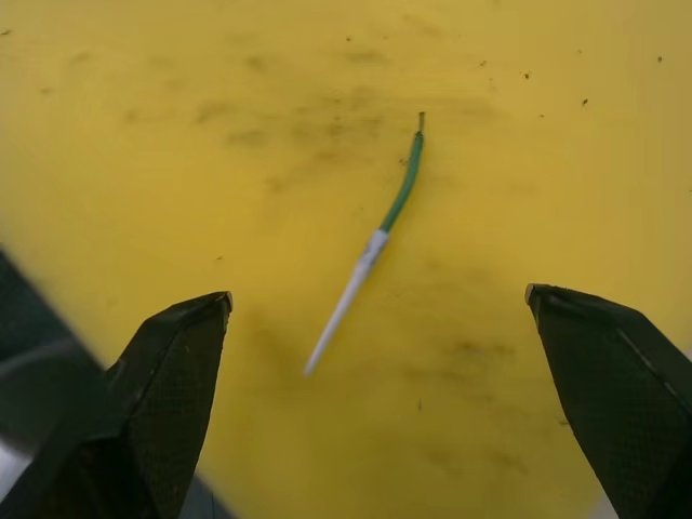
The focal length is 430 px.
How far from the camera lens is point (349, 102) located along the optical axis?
0.490 feet

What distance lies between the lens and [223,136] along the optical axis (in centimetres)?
14.7

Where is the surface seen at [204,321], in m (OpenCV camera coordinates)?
(-0.029, 0.013, 0.088)

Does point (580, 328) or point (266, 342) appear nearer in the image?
point (580, 328)

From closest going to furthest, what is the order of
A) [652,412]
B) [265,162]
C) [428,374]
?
1. [652,412]
2. [428,374]
3. [265,162]

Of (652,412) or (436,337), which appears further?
(436,337)

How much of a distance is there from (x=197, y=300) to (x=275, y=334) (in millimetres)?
29

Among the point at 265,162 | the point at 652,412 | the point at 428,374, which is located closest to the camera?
the point at 652,412

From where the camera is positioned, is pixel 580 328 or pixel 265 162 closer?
pixel 580 328

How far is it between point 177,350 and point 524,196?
0.11 meters

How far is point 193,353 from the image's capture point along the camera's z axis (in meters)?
0.08

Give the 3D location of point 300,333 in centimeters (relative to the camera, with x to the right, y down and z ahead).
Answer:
(-1.2, 2.1, 11.7)

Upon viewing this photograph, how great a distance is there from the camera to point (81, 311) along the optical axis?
12.6 centimetres

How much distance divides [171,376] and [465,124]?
12.1 cm

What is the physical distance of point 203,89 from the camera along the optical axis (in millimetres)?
153

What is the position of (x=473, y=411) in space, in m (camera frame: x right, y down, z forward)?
(0.033, 0.039, 0.108)

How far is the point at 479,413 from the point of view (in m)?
0.11

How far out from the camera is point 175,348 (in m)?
0.07

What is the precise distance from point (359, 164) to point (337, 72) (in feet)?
0.13

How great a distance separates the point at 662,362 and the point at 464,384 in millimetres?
53

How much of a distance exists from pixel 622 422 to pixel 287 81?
141mm

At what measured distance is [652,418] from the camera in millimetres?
63

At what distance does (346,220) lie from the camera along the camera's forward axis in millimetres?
133
